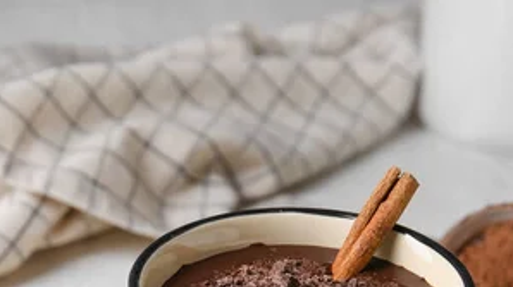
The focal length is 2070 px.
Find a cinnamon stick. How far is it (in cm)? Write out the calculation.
Location: (374, 225)
Endpoints: (336, 280), (408, 174)
Apparent span = sqrt((408 - 336)**2 + (280 - 174)**2) = 128 px
True span ~ 3.4 cm
Distance = focal length * true span / apparent span = 2070 * 3.4 / 128 = 55.0 cm
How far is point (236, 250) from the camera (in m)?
0.573
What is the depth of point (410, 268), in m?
0.557
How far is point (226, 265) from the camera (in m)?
0.564
